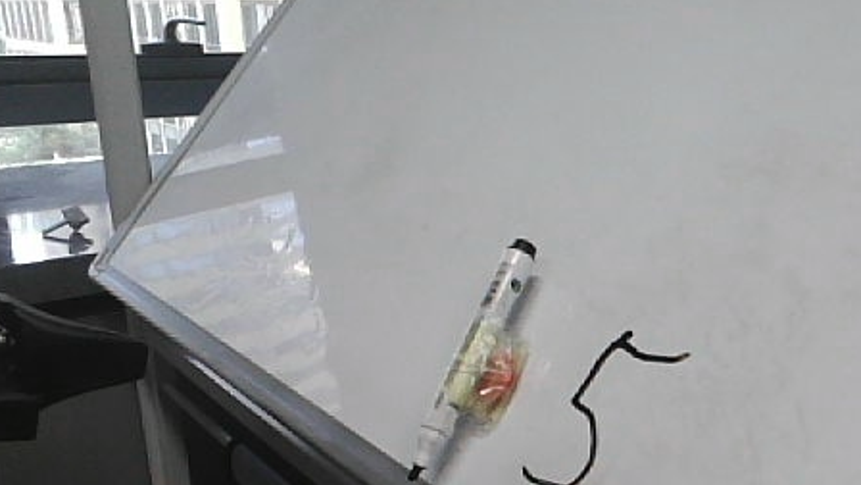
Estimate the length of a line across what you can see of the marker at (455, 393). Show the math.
Physical size ≈ 13.3 cm
Edge pixels: (413, 481), (528, 243)
Size in pixels = √((528 - 413)² + (481 - 243)²) = 264 px
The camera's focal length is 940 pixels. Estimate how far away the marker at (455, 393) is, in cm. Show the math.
Distance = focal length · physical size / size in pixels = 940 · 13.3 / 264 = 47.4 cm
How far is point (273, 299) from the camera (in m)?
0.656
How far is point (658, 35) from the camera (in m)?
0.525
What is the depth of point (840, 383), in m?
0.354
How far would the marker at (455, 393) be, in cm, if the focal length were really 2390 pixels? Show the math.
Distance = focal length · physical size / size in pixels = 2390 · 13.3 / 264 = 120.4 cm
